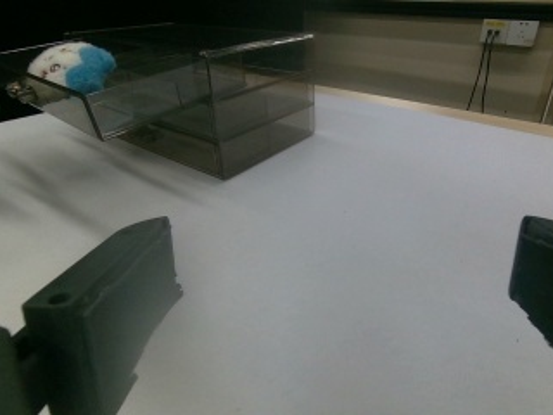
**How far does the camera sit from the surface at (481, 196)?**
about 28.3 centimetres

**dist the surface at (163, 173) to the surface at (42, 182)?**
about 10.6 centimetres

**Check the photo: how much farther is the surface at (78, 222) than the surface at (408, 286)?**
about 8.3 centimetres

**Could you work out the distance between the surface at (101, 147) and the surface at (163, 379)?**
about 30.9 centimetres

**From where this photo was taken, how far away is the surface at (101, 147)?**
about 41.3 centimetres

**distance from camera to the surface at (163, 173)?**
about 35.0 centimetres

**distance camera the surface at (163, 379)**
about 17.1 centimetres

